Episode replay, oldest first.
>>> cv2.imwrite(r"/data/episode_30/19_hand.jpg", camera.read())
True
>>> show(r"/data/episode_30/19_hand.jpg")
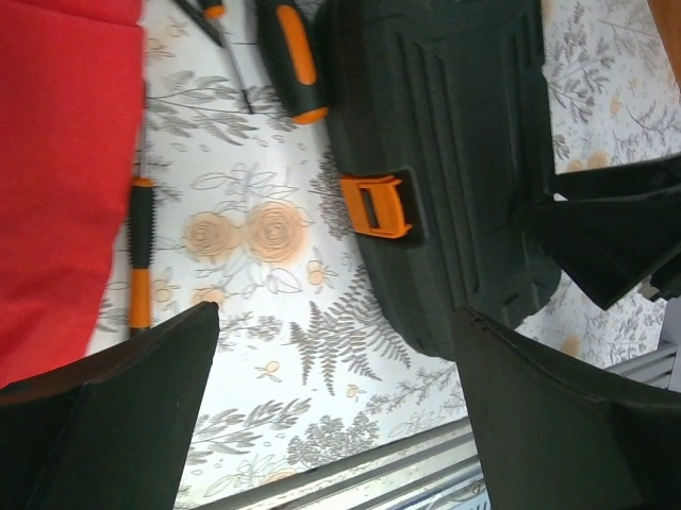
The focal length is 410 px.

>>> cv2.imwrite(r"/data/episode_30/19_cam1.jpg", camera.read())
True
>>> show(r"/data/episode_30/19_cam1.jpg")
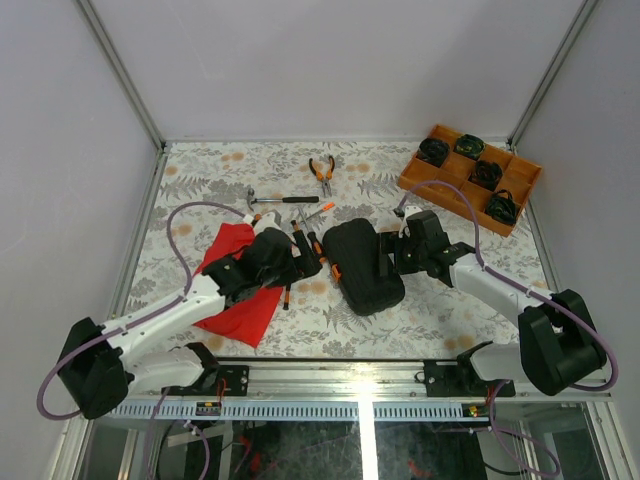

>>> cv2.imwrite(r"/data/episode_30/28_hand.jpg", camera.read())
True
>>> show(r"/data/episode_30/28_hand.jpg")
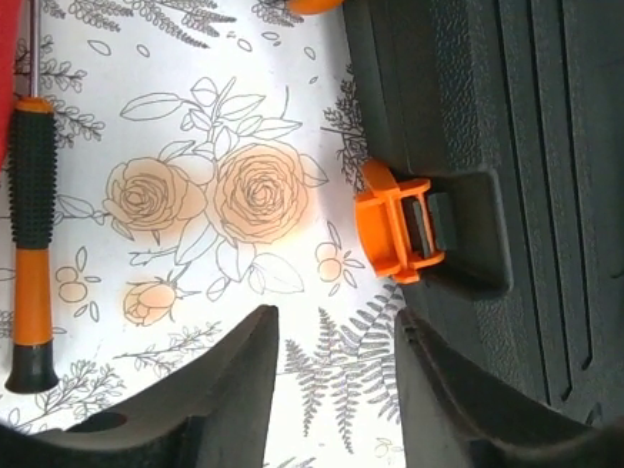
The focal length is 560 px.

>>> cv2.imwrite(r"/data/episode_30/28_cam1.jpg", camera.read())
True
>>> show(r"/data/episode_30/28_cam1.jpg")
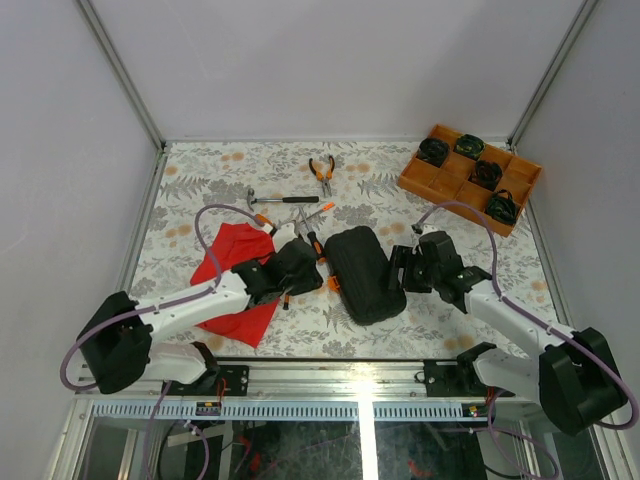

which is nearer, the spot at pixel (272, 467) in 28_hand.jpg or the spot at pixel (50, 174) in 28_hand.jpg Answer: spot at pixel (50, 174) in 28_hand.jpg
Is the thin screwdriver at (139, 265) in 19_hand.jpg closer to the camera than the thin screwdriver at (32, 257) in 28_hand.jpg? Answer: no
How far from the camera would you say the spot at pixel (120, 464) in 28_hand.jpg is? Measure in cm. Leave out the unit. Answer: 5.1
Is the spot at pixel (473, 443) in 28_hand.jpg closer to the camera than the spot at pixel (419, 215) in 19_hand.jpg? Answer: yes
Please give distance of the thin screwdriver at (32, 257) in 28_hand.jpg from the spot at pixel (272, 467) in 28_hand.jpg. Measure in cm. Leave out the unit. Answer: 13.5
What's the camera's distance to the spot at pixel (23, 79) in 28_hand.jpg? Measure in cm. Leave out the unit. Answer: 17.7
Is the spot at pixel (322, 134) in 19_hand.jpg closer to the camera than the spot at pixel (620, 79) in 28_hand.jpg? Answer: no
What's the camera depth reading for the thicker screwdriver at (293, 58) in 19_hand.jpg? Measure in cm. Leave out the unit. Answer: 21.6
